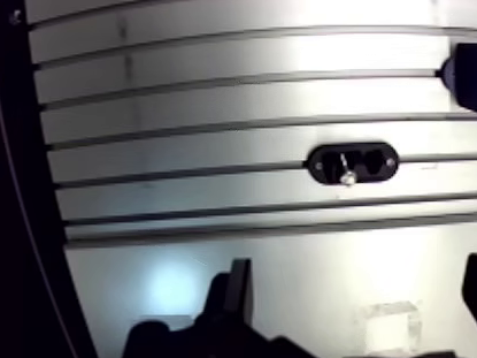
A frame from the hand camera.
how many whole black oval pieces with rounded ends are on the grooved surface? there's just one.
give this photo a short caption gripper above a slotted metal surface
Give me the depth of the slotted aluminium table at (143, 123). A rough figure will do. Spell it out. forty-seven centimetres
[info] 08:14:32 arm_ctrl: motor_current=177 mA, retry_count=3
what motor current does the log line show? the log shows a motor current of 177 mA.
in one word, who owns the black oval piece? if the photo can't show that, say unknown unknown
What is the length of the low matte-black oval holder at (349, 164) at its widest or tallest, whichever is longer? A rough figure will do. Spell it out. eleven centimetres
